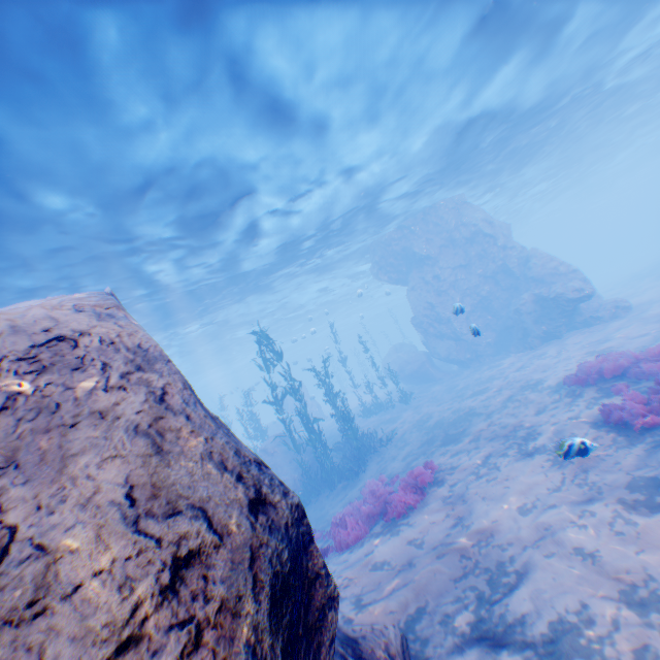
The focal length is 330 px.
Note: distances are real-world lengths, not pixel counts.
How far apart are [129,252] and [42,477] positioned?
15.7 meters

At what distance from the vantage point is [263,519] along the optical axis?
7.81ft

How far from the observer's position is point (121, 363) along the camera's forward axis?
291 centimetres

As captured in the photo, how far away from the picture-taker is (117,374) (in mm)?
2820

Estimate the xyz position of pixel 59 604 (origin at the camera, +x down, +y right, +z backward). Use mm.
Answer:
(1338, -1318, -1606)

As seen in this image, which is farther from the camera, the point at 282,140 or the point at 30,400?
the point at 282,140

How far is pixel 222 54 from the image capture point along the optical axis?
879cm

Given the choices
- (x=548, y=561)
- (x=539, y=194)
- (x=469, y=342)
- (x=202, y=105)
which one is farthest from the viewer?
(x=539, y=194)

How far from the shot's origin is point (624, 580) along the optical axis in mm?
4129

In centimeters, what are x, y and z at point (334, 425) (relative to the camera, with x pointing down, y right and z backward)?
(750, 36, -2594)

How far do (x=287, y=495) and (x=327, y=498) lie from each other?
14.3 m

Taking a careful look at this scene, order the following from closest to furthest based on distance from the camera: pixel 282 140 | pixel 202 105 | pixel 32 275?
pixel 202 105 → pixel 282 140 → pixel 32 275

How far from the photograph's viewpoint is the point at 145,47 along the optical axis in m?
7.91

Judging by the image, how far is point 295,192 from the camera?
16.5 metres

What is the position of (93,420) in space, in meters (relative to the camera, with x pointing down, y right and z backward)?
(0.68, -1.77, -2.47)

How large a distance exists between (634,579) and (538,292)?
19.4 metres

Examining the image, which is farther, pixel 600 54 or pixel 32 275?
pixel 600 54

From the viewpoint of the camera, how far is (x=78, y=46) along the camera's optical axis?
24.1ft

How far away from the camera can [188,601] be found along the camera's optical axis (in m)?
1.79

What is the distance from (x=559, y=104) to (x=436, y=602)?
26.1m

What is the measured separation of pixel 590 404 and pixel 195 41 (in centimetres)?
1424

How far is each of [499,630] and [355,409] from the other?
25.1 m

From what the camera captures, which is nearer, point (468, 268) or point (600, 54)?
point (600, 54)
